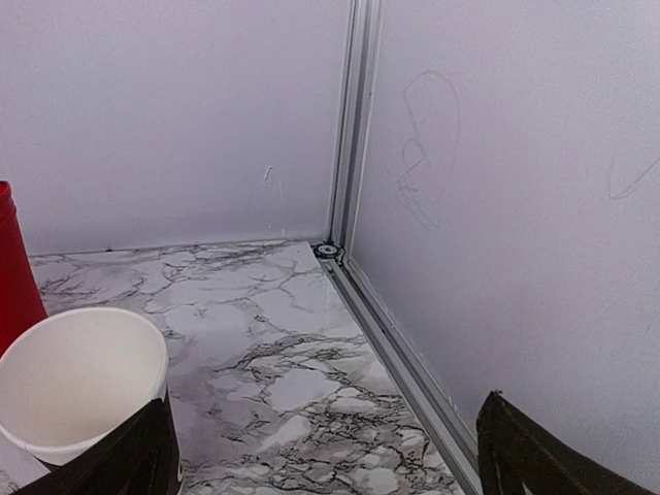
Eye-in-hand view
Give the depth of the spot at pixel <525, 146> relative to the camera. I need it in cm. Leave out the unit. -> 22.0
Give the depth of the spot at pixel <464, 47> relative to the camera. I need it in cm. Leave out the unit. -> 26.5
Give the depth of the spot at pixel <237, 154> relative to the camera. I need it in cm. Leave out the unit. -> 46.0
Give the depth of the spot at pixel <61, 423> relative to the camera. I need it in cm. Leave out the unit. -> 14.2
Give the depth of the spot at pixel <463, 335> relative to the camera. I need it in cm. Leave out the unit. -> 29.7
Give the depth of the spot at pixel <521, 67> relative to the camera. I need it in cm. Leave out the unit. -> 21.1
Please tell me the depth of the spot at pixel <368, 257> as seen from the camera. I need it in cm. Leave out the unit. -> 48.3
